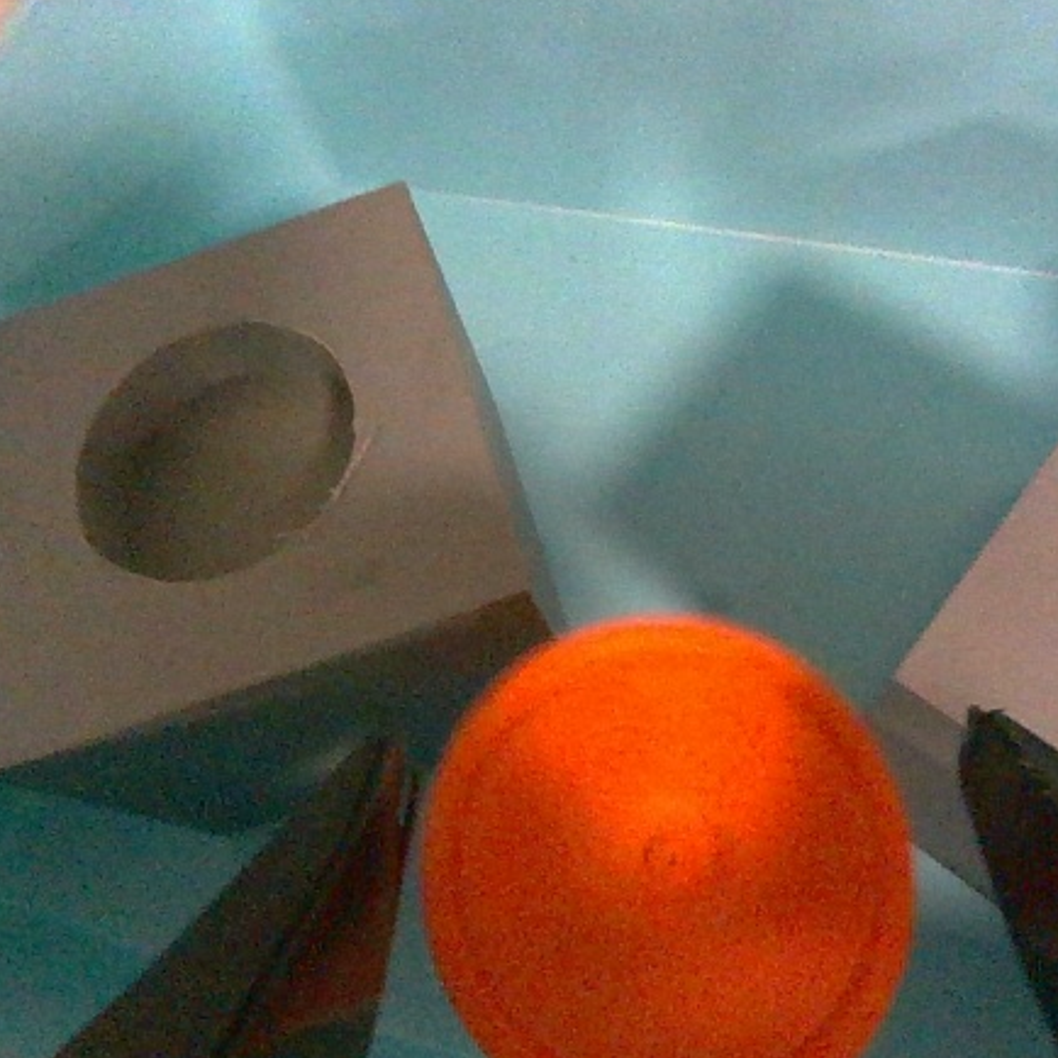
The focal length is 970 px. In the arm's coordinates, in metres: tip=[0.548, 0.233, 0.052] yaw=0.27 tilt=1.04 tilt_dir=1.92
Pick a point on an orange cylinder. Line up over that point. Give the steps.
Orange cylinder: pixel (664, 859)
Going straight down, the gripper lands at: (638, 743)
Offset right in the picture: about 0.003 m
Offset up in the picture: about -0.011 m
Picture right, in the arm's axes = (cos(yaw), sin(yaw)) = (cos(0.27), sin(0.27)) = (0.964, 0.267)
Picture up, in the arm's axes = (-sin(yaw), cos(yaw)) = (-0.267, 0.964)
Move = offset right * picture right + offset up * picture up = 0.003 * (0.964, 0.267) + (-0.011) * (-0.267, 0.964) = (0.006, -0.010) m
New position = tip + move = (0.548, 0.233) + (0.006, -0.010) = (0.554, 0.223) m
Distance to move = sqrt(0.006^2 + (-0.010)^2) = 0.012 m
Lined up already (within 0.02 m)? 0.012 < 0.02, so yes
